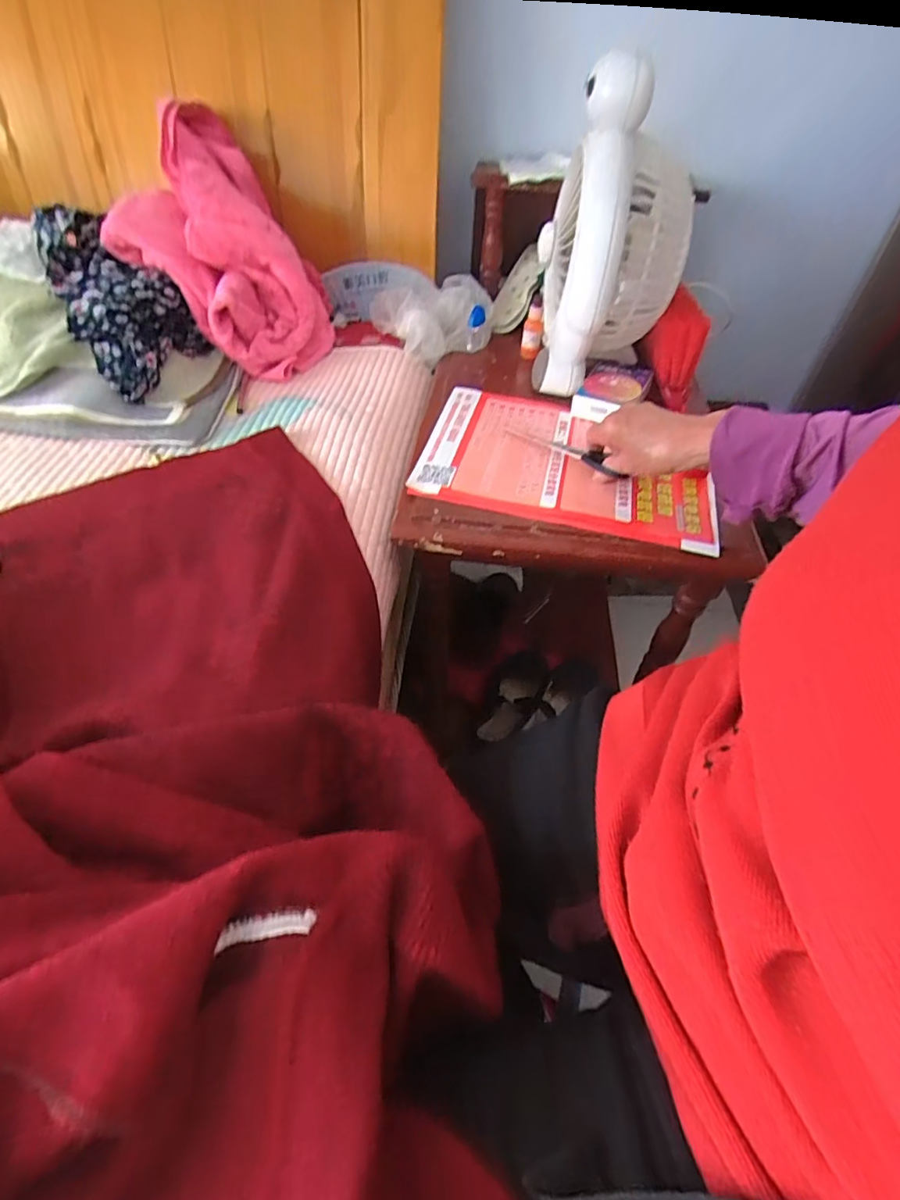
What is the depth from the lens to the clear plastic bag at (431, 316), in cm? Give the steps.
Opposite edges: (371, 316), (492, 316)
Actual size across the line of sight ~ 16.1 cm
Size in pixels = 492 - 371 = 121 px
Focal length ~ 560 px
Distance = focal length * actual size / size in pixels = 560 * 16.1 / 121 = 74.5 cm
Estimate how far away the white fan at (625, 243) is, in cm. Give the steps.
Opposite edges: (647, 60), (546, 394)
Actual size across the line of sight ~ 36.9 cm
Size in pixels = sqrt((647 - 546)**2 + (394 - 60)**2) = 349 px
Distance = focal length * actual size / size in pixels = 560 * 36.9 / 349 = 59.2 cm
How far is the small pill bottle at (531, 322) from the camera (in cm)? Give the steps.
Opposite edges: (539, 291), (528, 361)
Actual size across the line of sight ~ 9.0 cm
Size in pixels = sqrt((539 - 528)**2 + (361 - 291)**2) = 71 px
Distance = focal length * actual size / size in pixels = 560 * 9.0 / 71 = 71.0 cm
